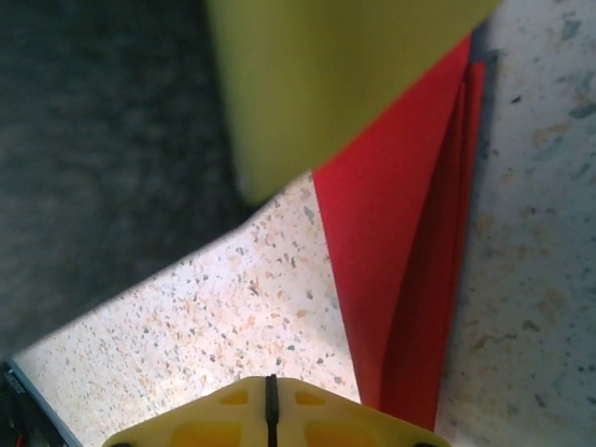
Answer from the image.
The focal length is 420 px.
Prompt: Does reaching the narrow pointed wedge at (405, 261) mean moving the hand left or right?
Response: Easy: right.

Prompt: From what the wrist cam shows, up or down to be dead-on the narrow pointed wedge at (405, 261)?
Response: Camera frame says up.

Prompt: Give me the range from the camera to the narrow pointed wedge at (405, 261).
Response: It's roughly 8.7 centimeters from the lens.

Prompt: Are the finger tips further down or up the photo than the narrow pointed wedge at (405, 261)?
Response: The finger tips are further down in the photo.

